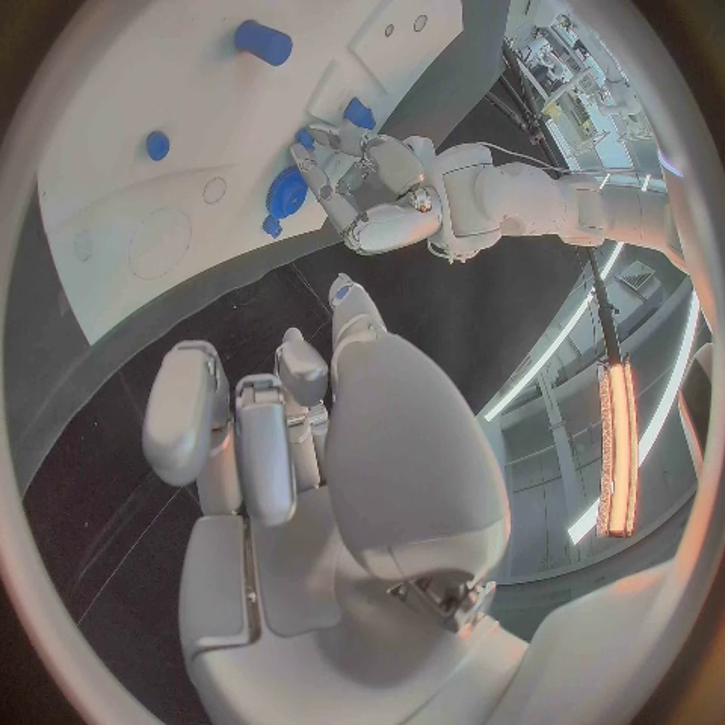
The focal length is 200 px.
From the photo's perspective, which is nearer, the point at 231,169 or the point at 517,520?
the point at 231,169

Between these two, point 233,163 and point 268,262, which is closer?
point 233,163

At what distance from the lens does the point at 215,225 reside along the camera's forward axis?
0.557ft

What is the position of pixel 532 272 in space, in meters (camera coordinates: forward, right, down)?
(0.736, 0.858, -0.349)

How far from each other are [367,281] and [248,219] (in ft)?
2.306

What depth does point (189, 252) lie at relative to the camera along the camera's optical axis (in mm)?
163

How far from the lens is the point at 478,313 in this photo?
34.52 inches

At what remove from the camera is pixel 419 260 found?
0.827 m

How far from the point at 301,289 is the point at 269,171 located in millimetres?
625

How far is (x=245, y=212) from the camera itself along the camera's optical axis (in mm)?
194

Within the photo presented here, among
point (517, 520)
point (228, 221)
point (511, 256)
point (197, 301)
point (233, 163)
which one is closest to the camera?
point (233, 163)

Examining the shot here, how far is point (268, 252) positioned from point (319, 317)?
1.842ft

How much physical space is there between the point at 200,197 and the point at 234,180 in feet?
0.121

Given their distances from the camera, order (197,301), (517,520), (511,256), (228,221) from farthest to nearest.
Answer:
(517,520), (511,256), (197,301), (228,221)

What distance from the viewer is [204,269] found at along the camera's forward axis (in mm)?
201

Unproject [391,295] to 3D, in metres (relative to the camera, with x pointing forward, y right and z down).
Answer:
(0.894, 0.165, -0.241)

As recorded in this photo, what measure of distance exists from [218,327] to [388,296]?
0.686m

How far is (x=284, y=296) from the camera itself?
718mm

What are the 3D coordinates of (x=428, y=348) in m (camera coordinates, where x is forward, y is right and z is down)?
(0.977, 0.361, -0.057)

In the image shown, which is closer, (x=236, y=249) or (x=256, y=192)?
(x=256, y=192)

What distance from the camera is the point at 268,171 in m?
0.174

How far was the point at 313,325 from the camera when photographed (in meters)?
0.840

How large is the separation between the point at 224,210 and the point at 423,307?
87.2cm
